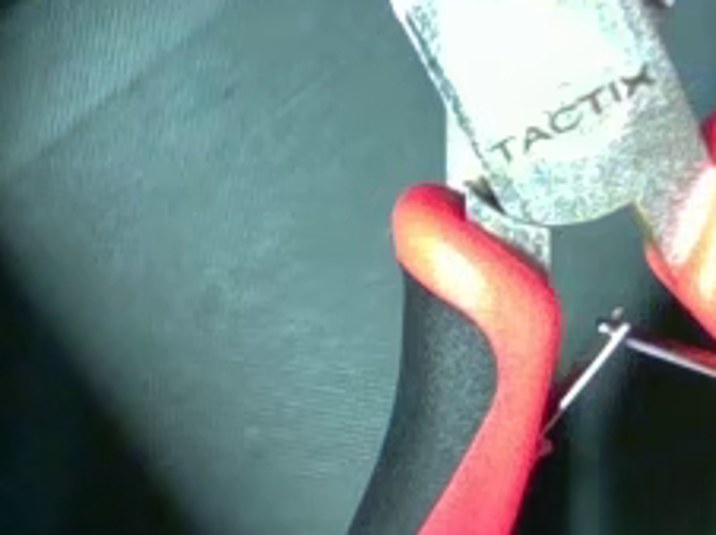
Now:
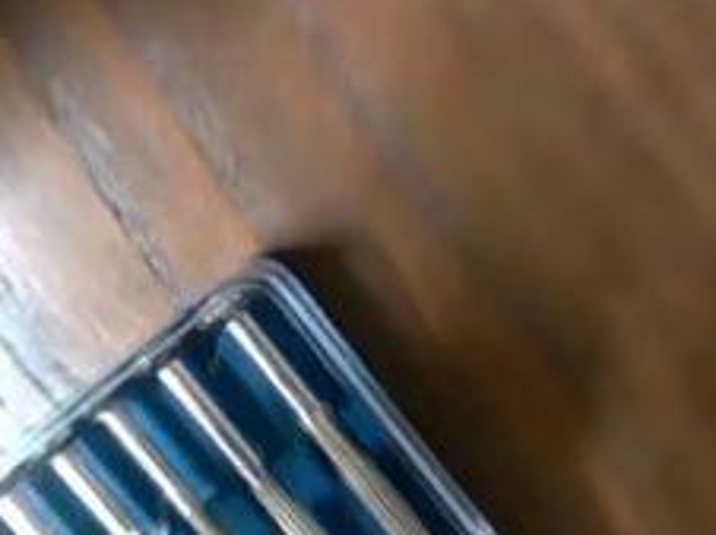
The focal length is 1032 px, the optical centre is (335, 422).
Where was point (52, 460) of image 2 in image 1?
out of view
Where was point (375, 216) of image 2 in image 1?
out of view
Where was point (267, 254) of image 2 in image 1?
out of view
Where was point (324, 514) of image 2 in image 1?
out of view
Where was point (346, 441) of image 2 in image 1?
out of view
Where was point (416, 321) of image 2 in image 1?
out of view
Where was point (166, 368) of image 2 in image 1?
out of view
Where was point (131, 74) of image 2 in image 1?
out of view
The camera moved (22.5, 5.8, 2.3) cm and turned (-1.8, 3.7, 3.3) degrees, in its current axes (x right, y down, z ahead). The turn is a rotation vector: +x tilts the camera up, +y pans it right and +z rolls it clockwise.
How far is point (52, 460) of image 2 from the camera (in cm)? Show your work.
Match in image 1: out of view, so can't triangulate
Depth ≈ 13.8 cm
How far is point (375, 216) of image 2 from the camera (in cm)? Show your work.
Match in image 1: out of view, so can't triangulate
Depth ≈ 12.7 cm
